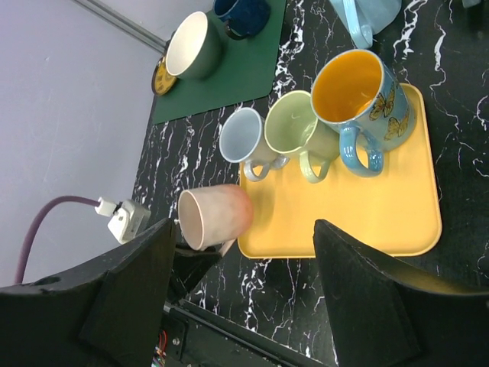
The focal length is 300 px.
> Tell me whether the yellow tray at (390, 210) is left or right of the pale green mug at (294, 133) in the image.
Right.
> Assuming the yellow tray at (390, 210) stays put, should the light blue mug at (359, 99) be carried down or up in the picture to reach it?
Down.
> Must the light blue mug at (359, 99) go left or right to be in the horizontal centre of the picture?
Left.
